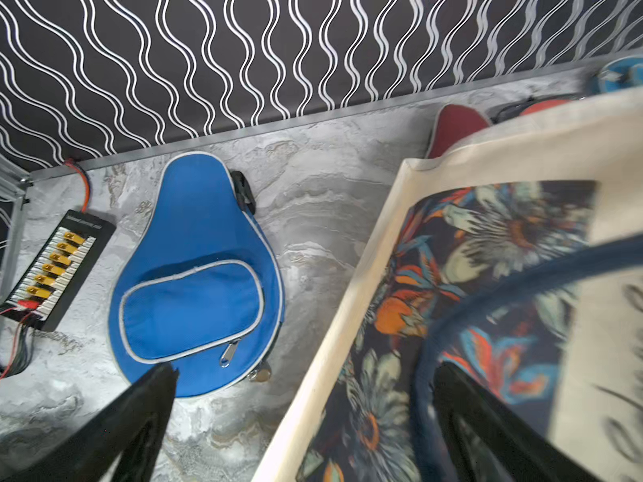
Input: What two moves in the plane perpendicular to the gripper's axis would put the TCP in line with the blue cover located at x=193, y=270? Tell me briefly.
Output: It's 12.8 centimeters to the left and 8.7 centimeters down.
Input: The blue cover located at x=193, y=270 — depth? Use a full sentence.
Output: The camera is separated from the blue cover located at x=193, y=270 by 30.3 centimeters.
